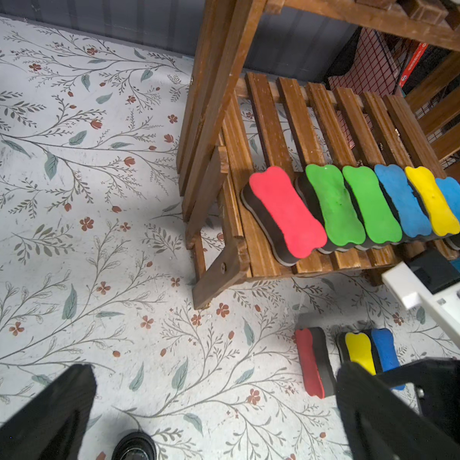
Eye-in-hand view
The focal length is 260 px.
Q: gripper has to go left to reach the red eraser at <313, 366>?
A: No.
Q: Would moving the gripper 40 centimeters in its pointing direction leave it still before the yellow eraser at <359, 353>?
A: No.
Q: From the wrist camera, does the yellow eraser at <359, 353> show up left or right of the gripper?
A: Right.
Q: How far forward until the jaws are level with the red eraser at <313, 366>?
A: Roughly 0.135 meters.
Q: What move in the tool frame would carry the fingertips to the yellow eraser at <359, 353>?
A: Right: 0.190 meters / down: 0.192 meters / forward: 0.164 meters.
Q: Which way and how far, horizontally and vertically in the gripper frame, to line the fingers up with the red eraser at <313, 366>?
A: Right: 0.118 meters / down: 0.177 meters.
